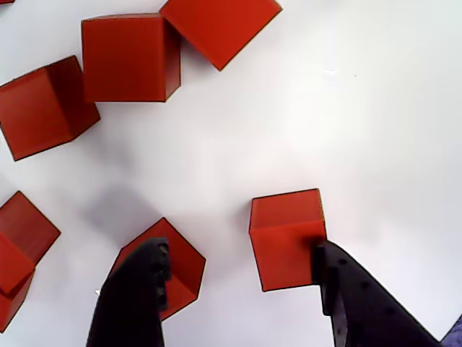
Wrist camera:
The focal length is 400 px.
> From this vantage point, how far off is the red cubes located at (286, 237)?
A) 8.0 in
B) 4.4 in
B
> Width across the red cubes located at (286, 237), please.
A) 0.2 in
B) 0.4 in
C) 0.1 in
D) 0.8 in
D
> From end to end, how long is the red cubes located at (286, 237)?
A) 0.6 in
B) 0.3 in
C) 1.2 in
C
